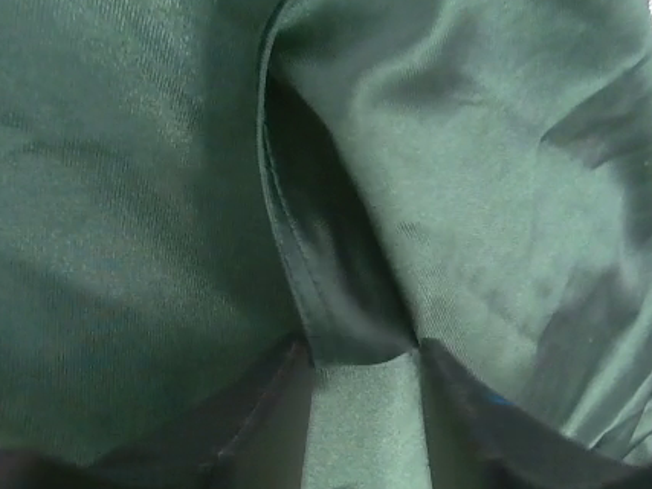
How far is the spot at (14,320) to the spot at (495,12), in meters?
0.130 m

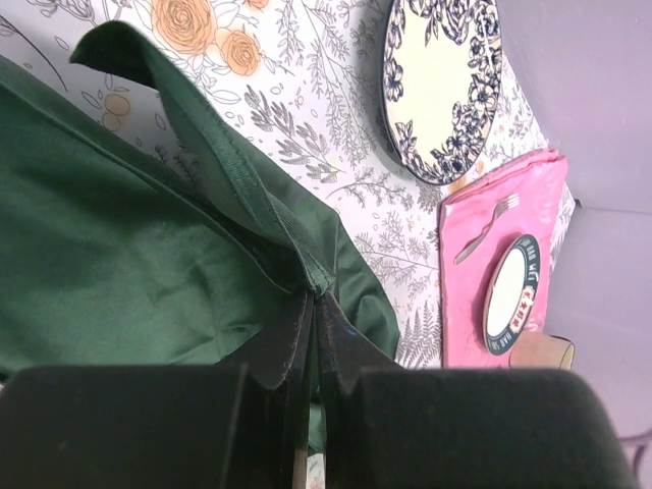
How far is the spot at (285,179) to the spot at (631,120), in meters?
0.553 m

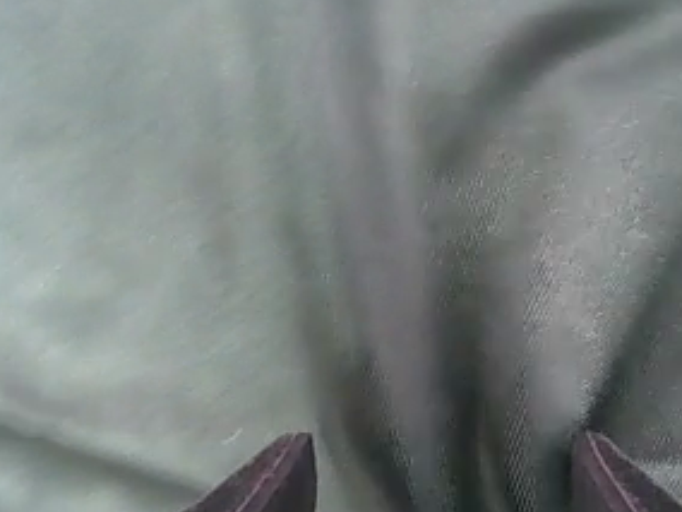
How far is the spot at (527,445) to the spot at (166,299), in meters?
0.070 m

